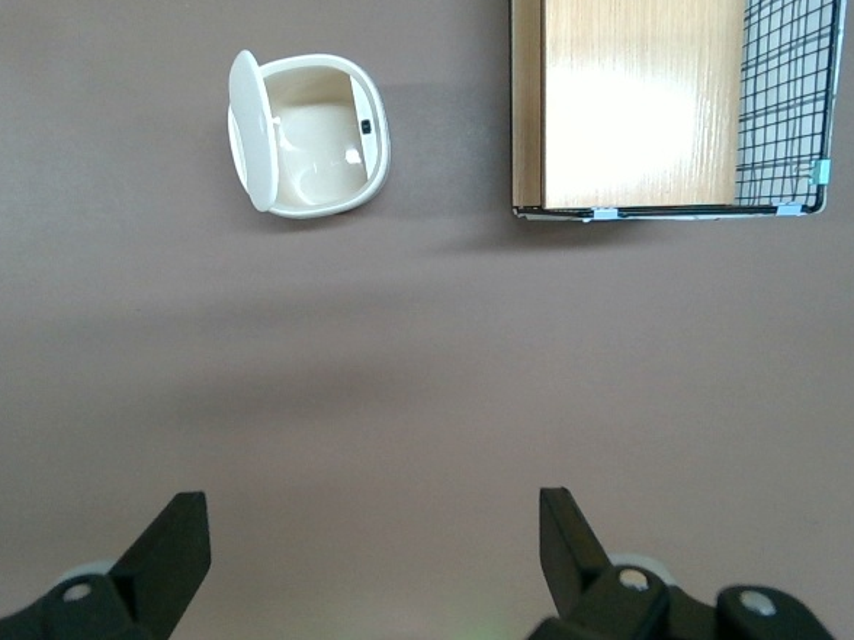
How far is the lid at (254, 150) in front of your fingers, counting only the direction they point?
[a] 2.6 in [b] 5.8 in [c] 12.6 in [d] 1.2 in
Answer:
c
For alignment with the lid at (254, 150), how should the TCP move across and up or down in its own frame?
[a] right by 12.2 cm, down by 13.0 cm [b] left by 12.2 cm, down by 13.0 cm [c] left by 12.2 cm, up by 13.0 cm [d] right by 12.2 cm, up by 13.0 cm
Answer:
c
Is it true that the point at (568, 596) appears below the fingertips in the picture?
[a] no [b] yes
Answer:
b
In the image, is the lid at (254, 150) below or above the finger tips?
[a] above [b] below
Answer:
a
